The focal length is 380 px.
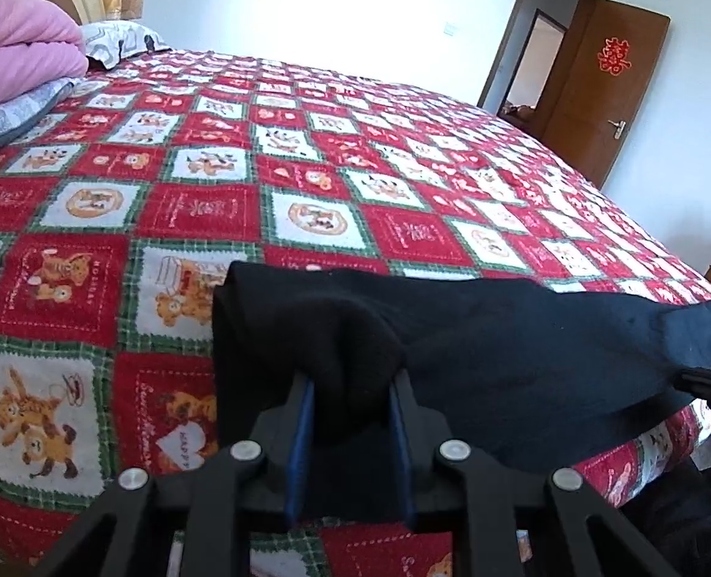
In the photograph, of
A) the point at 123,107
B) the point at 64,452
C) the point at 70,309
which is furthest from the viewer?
the point at 123,107

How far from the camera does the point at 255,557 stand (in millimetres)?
136

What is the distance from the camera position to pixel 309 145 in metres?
0.485

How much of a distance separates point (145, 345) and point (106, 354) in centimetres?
2.4

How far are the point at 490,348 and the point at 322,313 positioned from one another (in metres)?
0.129

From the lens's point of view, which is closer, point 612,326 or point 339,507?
point 339,507

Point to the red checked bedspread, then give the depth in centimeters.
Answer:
[129, 208], 25.3 centimeters

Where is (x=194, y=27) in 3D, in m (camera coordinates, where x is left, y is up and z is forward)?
(0.947, 1.545, 1.664)

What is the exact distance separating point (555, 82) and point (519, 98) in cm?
168.4

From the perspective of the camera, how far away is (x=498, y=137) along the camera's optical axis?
1.089 m

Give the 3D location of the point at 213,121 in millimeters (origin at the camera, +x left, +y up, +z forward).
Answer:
(202, 238, 471)

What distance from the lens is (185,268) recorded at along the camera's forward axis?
0.227m

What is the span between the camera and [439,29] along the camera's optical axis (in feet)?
6.814

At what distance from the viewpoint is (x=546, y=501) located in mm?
63

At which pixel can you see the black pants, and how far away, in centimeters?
(514, 350), 22.4 centimeters

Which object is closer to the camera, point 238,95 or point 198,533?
point 198,533

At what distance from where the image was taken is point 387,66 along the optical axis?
2.197 metres

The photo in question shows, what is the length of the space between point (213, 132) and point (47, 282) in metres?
0.310

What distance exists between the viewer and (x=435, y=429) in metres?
0.087
